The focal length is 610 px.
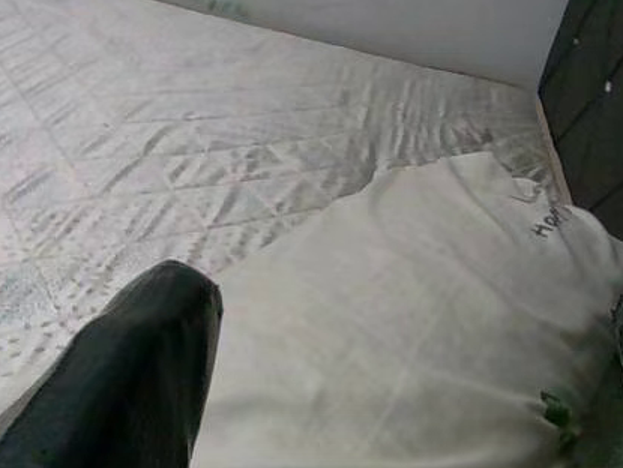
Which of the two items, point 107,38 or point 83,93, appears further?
point 107,38

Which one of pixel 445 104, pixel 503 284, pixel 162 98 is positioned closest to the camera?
pixel 503 284

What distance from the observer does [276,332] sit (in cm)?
40.8

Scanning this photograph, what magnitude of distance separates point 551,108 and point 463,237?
743 millimetres

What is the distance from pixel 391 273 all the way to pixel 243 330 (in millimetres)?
121

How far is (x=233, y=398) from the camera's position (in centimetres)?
36.3

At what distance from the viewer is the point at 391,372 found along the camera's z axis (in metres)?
0.382

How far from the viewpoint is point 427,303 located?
17.20 inches

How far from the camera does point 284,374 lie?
0.376m

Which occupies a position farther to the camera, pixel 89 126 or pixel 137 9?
pixel 137 9

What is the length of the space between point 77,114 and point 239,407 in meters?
0.680

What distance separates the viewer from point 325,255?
1.615 ft

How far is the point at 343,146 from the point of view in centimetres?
97.2

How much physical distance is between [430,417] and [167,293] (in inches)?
12.13

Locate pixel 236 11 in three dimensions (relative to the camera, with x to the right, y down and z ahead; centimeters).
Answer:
(-15.9, -48.5, 139.6)

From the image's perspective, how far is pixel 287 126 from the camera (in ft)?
3.266

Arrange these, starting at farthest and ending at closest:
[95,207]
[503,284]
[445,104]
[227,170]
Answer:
[445,104] > [227,170] > [95,207] > [503,284]

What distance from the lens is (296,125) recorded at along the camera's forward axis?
100.5cm

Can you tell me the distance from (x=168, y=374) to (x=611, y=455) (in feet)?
1.891

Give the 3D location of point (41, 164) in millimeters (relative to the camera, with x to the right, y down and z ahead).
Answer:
(-330, -84, 797)

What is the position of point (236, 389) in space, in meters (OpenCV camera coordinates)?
(-0.044, 0.093, 0.368)

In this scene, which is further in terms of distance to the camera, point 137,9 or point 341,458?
point 137,9

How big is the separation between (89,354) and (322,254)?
427 mm
